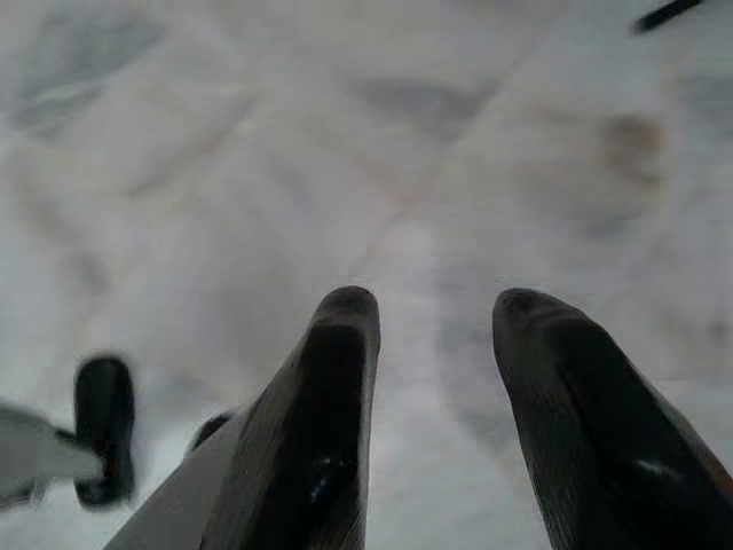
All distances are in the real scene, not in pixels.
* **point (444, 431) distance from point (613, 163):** 51.5 cm
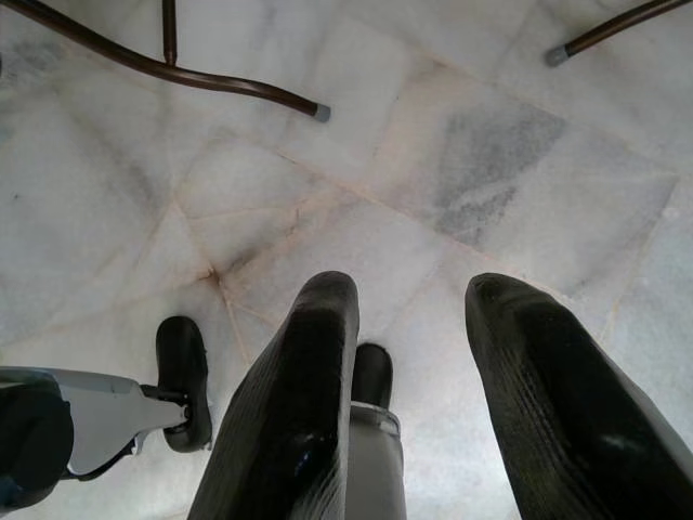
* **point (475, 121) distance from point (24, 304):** 76.6 cm
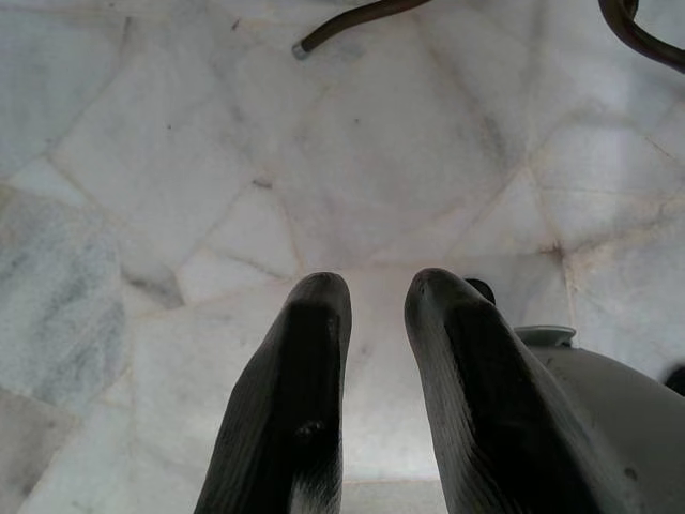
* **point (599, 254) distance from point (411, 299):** 64.3 cm
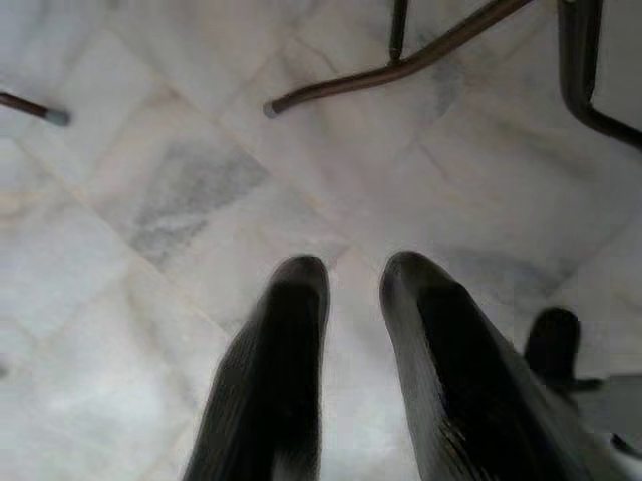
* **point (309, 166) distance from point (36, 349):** 56.3 cm
